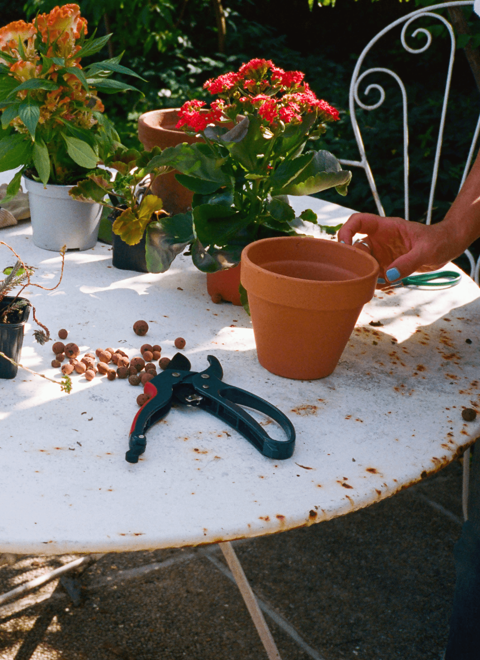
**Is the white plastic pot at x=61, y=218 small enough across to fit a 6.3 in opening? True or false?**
True.

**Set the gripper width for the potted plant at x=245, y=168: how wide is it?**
Roughly 8.3 in.

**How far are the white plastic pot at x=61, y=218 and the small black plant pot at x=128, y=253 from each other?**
Around 4.1 in, point to point.

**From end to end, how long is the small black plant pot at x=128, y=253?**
That's around 3.5 in.

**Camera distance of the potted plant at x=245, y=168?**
Around 44.0 in.

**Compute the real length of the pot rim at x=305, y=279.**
5.8 in end to end.

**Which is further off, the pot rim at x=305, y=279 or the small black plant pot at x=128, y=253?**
My answer is the small black plant pot.

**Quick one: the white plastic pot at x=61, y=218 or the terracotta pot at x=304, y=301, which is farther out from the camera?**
The white plastic pot is further away.

